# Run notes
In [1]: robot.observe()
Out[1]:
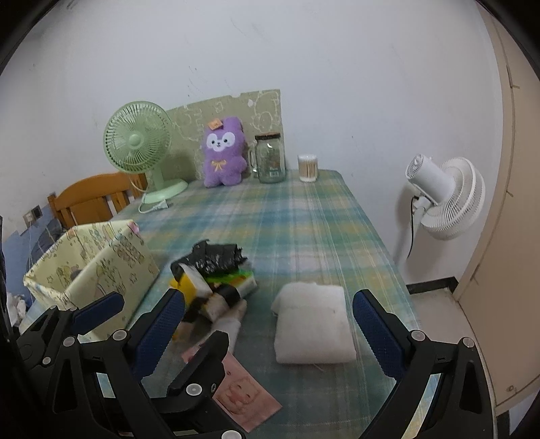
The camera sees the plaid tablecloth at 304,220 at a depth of 38.6 cm.
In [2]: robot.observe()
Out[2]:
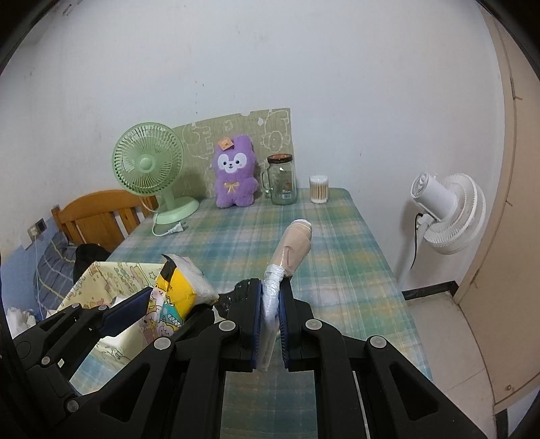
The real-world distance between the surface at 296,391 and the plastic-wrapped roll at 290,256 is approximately 18.9 cm.
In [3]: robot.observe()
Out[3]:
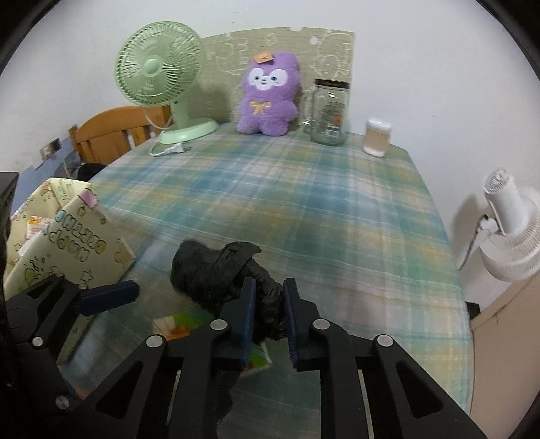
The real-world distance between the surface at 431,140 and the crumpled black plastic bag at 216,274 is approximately 57.8 cm.
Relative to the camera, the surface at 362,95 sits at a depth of 38.0 cm.
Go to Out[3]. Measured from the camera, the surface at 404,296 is 15.2 cm away.
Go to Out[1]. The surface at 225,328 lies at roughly 19.2 cm from the camera.
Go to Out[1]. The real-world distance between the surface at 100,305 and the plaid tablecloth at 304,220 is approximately 34.5 cm.
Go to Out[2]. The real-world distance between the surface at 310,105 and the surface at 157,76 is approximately 53.5 cm.
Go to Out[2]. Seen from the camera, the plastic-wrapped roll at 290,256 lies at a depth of 11.6 cm.
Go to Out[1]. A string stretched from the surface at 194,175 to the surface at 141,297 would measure 55.9 cm.
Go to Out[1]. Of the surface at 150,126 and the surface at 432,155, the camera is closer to the surface at 150,126.
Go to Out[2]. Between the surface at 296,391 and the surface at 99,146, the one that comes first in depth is the surface at 296,391.
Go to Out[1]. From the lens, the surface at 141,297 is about 24.2 cm away.
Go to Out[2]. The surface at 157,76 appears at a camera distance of 48.8 cm.
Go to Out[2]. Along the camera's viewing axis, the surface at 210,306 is 12.5 cm out.
